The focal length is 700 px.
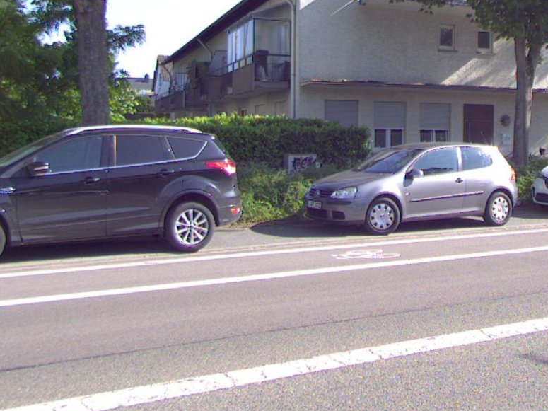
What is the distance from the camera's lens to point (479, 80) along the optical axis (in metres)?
24.7

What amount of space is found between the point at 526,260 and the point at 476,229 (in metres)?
3.30

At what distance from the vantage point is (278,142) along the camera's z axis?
58.3 feet

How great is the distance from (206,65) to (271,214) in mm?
20278

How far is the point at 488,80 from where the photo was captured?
2481 cm

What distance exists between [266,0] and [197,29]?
10083 mm

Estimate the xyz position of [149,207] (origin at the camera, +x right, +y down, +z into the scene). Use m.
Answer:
(-1.67, 0.01, 9.84)

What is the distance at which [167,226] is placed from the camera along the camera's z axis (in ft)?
32.6

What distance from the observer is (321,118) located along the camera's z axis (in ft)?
64.6

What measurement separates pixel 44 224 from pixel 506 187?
802 centimetres

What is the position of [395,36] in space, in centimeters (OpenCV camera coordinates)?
(423, -565, 2357)

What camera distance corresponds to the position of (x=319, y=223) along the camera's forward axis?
12.3 m

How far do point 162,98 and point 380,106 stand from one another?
2390cm

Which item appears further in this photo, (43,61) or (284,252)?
(43,61)

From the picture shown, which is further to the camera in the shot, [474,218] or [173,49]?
[173,49]

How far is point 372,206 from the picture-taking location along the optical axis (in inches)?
450

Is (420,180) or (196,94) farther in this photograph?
(196,94)

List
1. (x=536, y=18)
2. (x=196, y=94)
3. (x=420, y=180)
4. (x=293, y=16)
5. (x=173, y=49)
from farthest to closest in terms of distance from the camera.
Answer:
(x=173, y=49) > (x=196, y=94) > (x=293, y=16) > (x=536, y=18) > (x=420, y=180)

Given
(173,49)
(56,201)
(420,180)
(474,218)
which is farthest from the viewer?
(173,49)

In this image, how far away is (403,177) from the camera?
11.6m

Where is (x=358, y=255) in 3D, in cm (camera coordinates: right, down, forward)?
(111, 61, 899)

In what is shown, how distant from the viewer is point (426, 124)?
24.3 meters

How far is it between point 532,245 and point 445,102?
15.9 m
